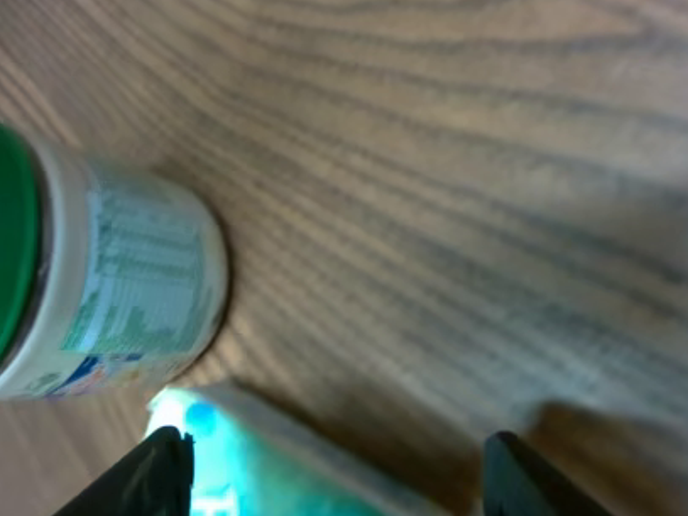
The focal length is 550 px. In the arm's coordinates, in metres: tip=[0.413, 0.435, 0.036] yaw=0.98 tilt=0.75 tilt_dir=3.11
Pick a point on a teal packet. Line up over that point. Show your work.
Teal packet: at (293, 505)
Where the gripper would land: (424, 432)
Error right in the picture: about -0.018 m
Error up in the picture: about -0.012 m
Picture right, in the arm's axes = (cos(yaw), sin(yaw)) = (cos(0.98), sin(0.98)) = (0.557, 0.830)
Picture up, in the arm's axes = (-sin(yaw), cos(yaw)) = (-0.830, 0.557)
Move = error right * picture right + error up * picture up = -0.018 * (0.557, 0.830) + (-0.012) * (-0.830, 0.557) = (0.000, -0.022) m
Target = tip + move = (0.413, 0.435) + (0.000, -0.022) = (0.413, 0.413) m
Length of the move = sqrt(0.000^2 + (-0.022)^2) = 0.022 m
Lined up before moving (within 0.02 m)? 0.022 >= 0.02, so no
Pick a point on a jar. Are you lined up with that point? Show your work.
Jar: at (22, 259)
Where the gripper would land: (424, 432)
Error right in the picture: about -0.061 m
Error up in the picture: about 0.036 m
Picture right, in the arm's axes = (cos(yaw), sin(yaw)) = (cos(0.98), sin(0.98)) = (0.557, 0.830)
Picture up, in the arm's axes = (-sin(yaw), cos(yaw)) = (-0.830, 0.557)
Move = error right * picture right + error up * picture up = -0.061 * (0.557, 0.830) + 0.036 * (-0.830, 0.557) = (-0.064, -0.031) m
Target = tip + move = (0.413, 0.435) + (-0.064, -0.031) = (0.349, 0.404) m
Length of the move = sqrt((-0.064)^2 + (-0.031)^2) = 0.071 m
Lined up (within 0.02 m)? 0.071 >= 0.02, so no
